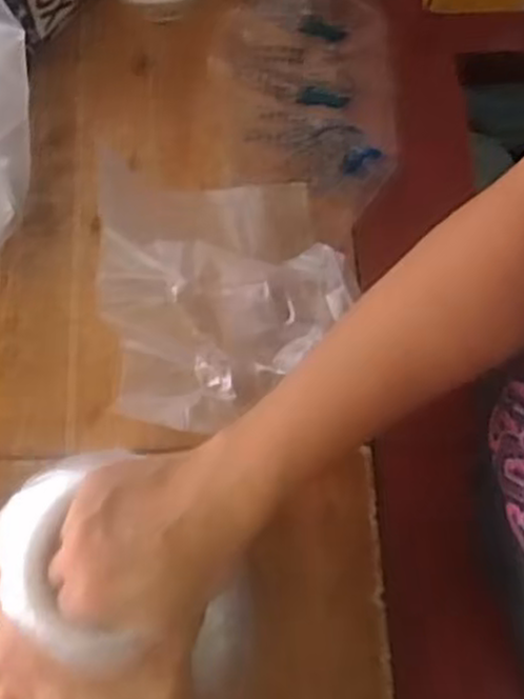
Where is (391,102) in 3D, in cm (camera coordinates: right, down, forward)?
(9.9, -18.8, 60.2)

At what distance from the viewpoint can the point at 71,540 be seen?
40.6 centimetres

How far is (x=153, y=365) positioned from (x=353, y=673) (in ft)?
0.75

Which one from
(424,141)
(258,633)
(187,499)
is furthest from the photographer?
(424,141)

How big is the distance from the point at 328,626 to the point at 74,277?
11.12 inches

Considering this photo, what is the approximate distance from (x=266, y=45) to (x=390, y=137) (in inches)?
4.96

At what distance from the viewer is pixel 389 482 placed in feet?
1.80

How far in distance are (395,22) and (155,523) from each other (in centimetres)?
43.9

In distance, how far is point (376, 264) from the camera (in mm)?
578

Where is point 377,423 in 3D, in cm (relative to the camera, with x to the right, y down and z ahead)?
(5.7, 3.5, 40.7)

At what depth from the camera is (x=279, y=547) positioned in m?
0.52

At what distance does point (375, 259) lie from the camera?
57.9 cm

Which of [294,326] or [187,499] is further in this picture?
[294,326]

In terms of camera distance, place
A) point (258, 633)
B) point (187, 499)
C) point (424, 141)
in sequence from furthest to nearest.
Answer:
point (424, 141), point (258, 633), point (187, 499)

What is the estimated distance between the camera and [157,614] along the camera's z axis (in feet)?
1.34

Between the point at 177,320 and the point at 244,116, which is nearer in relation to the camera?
the point at 177,320

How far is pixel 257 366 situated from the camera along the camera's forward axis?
1.791 feet

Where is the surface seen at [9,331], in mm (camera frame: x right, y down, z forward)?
(-172, -14, 555)

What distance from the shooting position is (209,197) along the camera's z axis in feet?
1.94

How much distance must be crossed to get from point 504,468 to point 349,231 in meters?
0.23

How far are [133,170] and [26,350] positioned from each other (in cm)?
14.7

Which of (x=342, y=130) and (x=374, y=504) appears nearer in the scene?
(x=374, y=504)

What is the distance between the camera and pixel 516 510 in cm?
40.1
